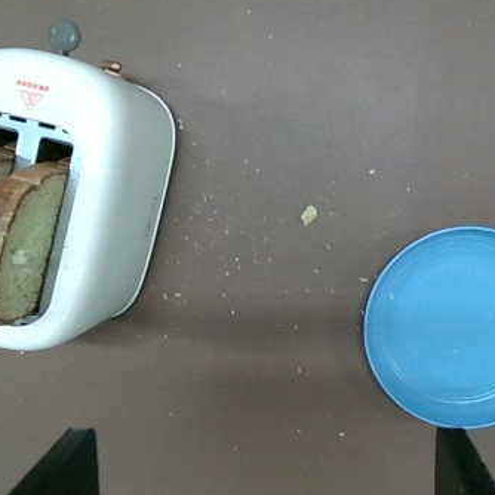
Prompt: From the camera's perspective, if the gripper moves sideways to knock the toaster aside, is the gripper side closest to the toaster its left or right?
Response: Left.

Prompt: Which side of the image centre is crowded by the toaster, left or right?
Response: Left.

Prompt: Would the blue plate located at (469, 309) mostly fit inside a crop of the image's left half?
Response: No.

